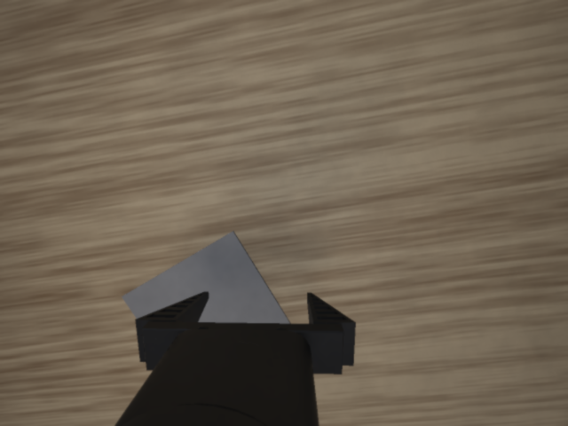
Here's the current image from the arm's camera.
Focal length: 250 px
Less than 10 centimeters from the camera: is that where the tile near (223, 282) is?
no

Please report the distance between the lens and pixel (185, 181).
18.0 centimeters from the camera.

What's the distance from my viewpoint to pixel (430, 71)?
Its depth is about 15.9 centimeters.

For my depth test, please say which of pixel (425, 249) and pixel (5, 315) is the farther object.
I think pixel (5, 315).

distance pixel (150, 29) and the tile near (223, 282)
approx 18.5 centimeters

Work out which of pixel (375, 420) and pixel (150, 29) is closer to the camera.
It's pixel (150, 29).

